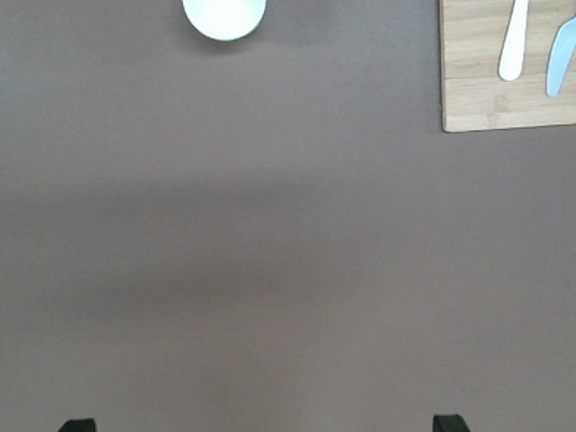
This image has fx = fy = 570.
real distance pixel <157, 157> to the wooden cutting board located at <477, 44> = 35.8 centimetres
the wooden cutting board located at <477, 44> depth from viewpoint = 57.2 centimetres
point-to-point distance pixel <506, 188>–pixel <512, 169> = 2.1 centimetres
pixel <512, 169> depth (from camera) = 60.8 centimetres
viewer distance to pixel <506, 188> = 61.2 centimetres
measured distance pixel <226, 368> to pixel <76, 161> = 29.3 centimetres
